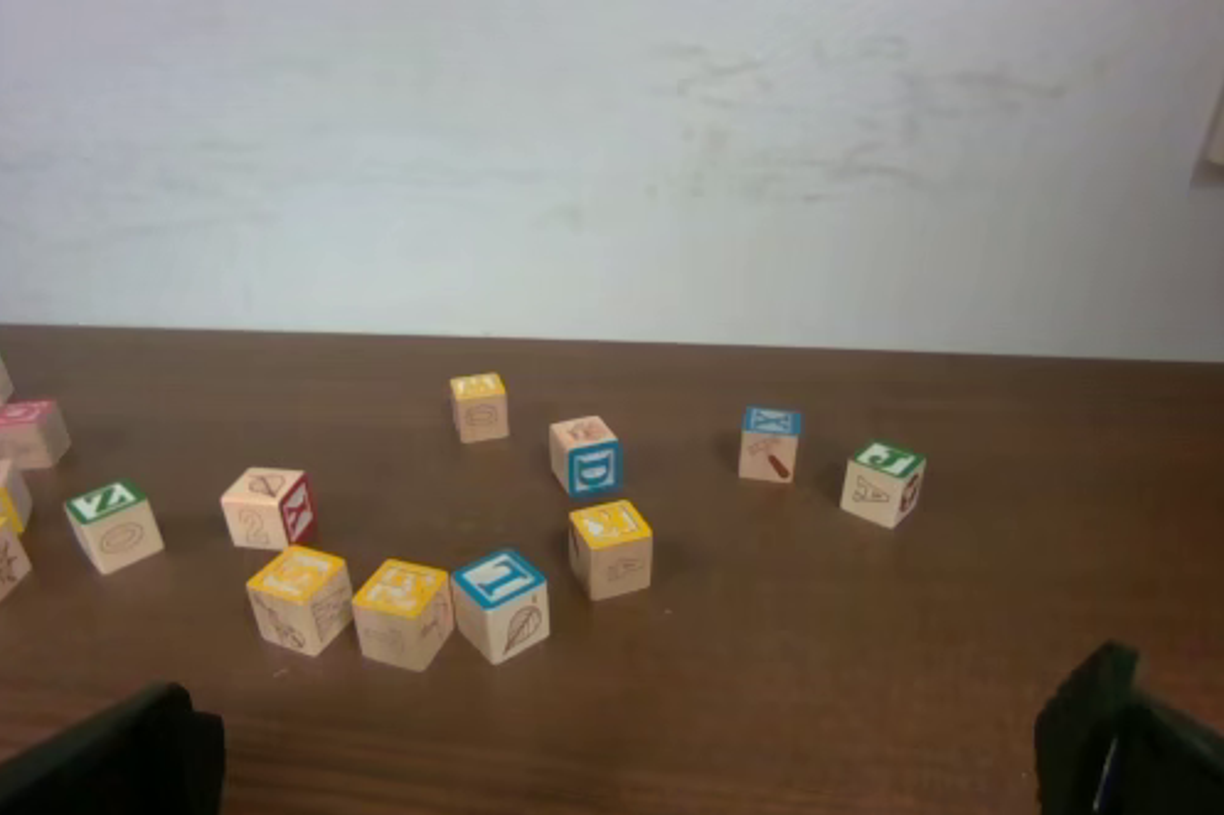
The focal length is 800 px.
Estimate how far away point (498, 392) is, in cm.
49.3
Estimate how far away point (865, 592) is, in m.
0.372
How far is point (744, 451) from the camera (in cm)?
45.5
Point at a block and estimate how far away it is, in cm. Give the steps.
Location: (267, 503)
Edge pixels: (268, 469), (268, 547)
Apparent span = 547 - 469 = 78 px
Physical span ≈ 4.0 cm
Depth = focal length · physical span / apparent span = 800 · 4.0 / 78 = 41.0 cm
